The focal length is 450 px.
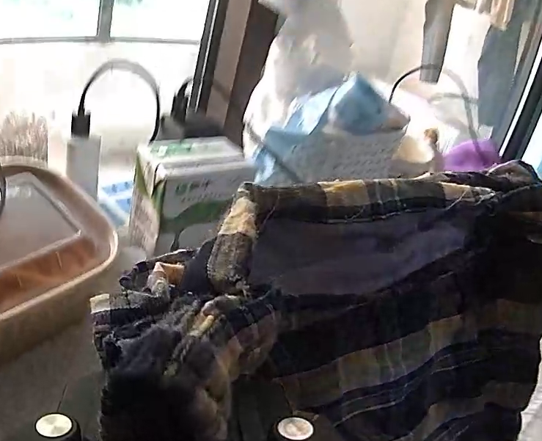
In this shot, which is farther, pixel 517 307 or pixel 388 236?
pixel 517 307

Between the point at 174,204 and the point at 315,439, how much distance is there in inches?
7.46

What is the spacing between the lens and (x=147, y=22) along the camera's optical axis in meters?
1.733

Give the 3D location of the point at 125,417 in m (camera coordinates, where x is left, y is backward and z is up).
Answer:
(0.022, -0.065, -0.032)

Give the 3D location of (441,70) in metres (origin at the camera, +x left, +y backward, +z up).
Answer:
(-0.762, -1.773, 0.631)

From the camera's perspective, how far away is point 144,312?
95 millimetres

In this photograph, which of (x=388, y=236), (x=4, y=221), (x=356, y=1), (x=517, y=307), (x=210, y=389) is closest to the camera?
(x=210, y=389)

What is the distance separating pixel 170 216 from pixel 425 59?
188.5 cm

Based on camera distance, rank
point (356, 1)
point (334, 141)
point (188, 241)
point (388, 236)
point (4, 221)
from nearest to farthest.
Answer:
point (388, 236)
point (4, 221)
point (188, 241)
point (334, 141)
point (356, 1)

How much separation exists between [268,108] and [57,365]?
0.828ft

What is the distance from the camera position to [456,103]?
1.726 meters

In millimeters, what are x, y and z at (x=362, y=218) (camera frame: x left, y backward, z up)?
(-27, -128, 1)

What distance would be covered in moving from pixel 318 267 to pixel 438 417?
75 millimetres

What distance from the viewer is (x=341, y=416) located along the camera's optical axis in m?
0.131

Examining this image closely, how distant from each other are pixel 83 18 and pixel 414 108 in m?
1.454

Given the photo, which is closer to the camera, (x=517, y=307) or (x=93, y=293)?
(x=517, y=307)

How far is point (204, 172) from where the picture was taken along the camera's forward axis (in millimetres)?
248

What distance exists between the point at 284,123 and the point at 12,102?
147.3cm

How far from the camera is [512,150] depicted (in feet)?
3.144

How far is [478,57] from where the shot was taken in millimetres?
1557

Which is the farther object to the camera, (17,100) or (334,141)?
(17,100)

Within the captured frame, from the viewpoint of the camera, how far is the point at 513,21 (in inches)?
53.89

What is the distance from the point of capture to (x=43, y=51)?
1437 mm
